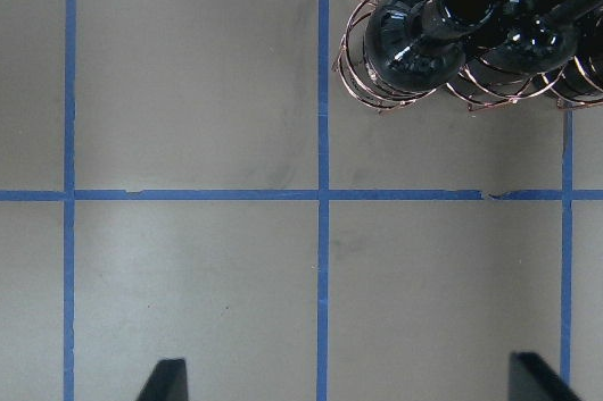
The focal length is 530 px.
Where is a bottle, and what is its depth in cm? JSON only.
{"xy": [418, 27], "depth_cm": 32.1}
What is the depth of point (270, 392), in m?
0.52
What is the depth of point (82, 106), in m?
0.51
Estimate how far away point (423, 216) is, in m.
0.52
